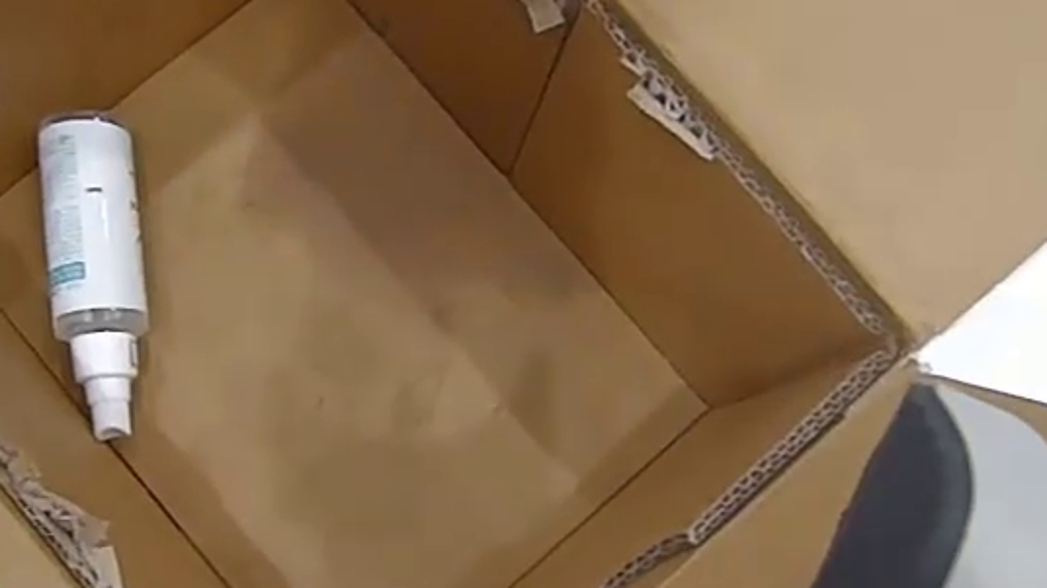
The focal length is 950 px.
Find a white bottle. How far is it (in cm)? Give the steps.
Pixel: (90, 184)
Edges: (81, 114), (110, 439)
Span in pixels = sqrt((110 - 81)^2 + (439 - 114)^2) = 326 px
Real span: about 13.9 cm
Distance = focal length * real span / span in pixels = 950 * 13.9 / 326 = 40.5 cm
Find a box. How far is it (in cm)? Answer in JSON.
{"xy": [577, 34], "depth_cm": 31.1}
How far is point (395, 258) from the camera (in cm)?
43.3
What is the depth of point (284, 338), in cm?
42.7
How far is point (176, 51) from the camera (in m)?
0.44
